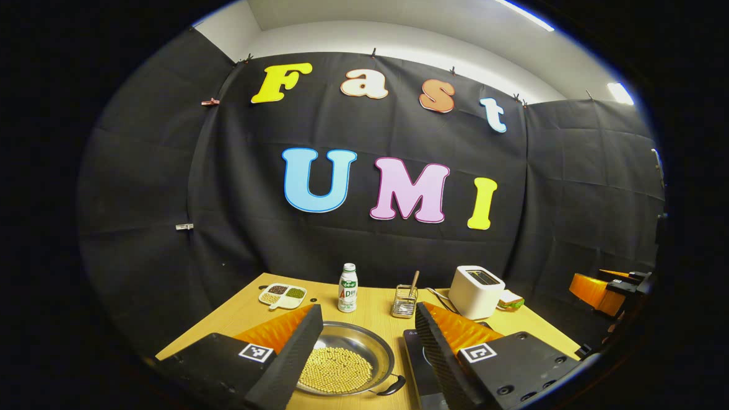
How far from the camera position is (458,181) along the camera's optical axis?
2.877ft

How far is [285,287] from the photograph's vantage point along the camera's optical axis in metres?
0.678

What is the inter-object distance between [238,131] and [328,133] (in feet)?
1.599

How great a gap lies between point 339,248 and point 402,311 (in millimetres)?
423

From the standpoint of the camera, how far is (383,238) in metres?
0.870

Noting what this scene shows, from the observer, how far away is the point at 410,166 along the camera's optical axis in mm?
852

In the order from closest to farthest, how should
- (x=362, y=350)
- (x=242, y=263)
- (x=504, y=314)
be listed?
(x=362, y=350)
(x=504, y=314)
(x=242, y=263)

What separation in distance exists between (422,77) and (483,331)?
1.186m

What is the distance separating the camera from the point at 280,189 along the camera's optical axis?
0.821m

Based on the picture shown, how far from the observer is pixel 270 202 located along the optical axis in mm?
817

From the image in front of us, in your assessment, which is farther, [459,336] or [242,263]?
[242,263]

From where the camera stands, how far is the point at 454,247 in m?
0.882

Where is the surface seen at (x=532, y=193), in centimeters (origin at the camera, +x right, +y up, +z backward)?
(99.2, 9.4, -86.0)

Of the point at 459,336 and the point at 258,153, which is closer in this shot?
the point at 459,336

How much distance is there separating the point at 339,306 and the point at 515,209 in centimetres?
105.0

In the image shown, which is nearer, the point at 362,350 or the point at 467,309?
the point at 362,350

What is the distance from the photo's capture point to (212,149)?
30.69 inches

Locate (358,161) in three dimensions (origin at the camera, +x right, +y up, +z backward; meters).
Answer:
(-0.027, 0.216, -0.855)

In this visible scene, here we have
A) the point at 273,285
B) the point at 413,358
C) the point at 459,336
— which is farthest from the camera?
the point at 273,285

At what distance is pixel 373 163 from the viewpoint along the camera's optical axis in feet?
2.808

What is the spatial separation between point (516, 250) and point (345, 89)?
1357 mm

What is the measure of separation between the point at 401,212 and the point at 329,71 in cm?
91.8

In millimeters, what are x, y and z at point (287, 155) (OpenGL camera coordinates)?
(-351, 260, -827)
